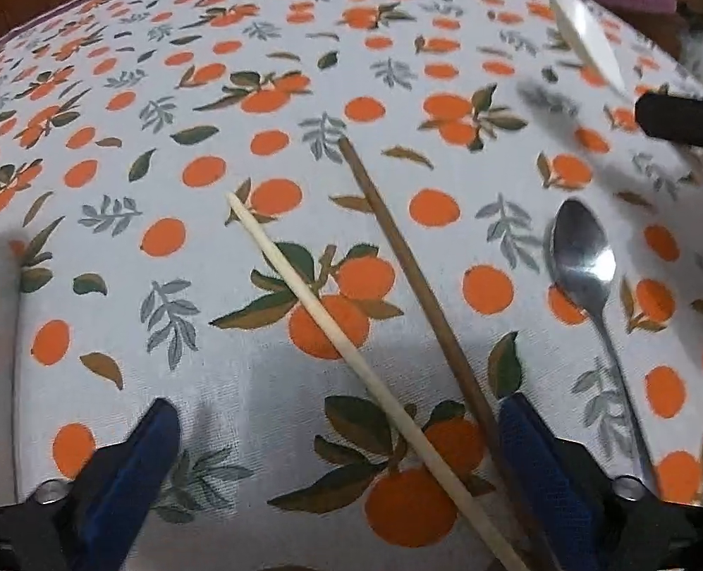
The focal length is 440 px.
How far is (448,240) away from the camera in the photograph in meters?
0.168

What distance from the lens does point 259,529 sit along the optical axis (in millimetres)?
115

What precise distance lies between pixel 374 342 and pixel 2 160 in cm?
28.0

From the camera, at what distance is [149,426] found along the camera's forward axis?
0.097 m

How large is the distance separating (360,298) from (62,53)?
38.8cm

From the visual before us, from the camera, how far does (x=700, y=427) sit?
0.396 feet

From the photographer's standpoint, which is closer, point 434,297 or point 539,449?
point 539,449

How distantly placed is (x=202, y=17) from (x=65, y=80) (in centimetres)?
12.6

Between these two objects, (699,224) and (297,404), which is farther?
(699,224)

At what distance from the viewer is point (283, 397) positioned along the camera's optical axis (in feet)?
0.450

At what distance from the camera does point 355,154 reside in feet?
0.639

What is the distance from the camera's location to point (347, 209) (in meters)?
0.178

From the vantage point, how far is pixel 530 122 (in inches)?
8.19

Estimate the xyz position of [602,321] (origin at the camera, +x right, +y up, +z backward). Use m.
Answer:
(0.097, -0.014, -0.147)

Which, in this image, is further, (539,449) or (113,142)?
(113,142)

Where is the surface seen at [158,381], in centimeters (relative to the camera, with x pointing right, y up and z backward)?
(-6.8, -3.4, -14.0)

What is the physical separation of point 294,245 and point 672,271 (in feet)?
0.553

